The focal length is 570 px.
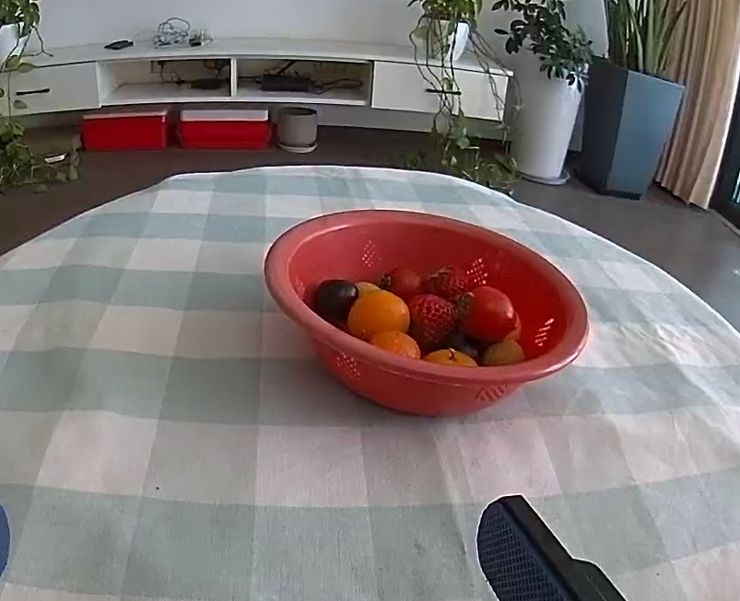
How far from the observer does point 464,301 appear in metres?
0.333

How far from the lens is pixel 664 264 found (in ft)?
5.834

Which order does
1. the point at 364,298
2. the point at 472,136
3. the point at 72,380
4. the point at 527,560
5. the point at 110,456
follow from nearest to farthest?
1. the point at 527,560
2. the point at 110,456
3. the point at 72,380
4. the point at 364,298
5. the point at 472,136

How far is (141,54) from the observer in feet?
5.783

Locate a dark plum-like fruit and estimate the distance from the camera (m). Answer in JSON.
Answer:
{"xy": [335, 298], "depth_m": 0.357}

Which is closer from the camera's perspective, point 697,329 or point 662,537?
point 662,537

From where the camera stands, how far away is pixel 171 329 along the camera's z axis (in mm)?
351

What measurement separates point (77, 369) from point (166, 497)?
111mm

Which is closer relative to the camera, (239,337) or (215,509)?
(215,509)

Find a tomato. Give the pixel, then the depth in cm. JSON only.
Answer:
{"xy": [489, 312], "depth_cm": 32.9}

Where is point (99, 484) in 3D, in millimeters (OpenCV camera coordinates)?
(-126, 88, 237)

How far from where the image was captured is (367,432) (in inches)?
11.83

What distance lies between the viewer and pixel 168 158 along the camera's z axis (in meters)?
1.995

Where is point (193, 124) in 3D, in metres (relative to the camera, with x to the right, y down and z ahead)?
(-0.650, -0.687, 2.039)

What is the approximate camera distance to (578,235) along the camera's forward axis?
58.7cm

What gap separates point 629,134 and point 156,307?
2.231 m

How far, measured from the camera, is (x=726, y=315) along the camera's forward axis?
1562 mm

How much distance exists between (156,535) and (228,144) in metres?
2.068

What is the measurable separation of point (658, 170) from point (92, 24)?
2606 mm
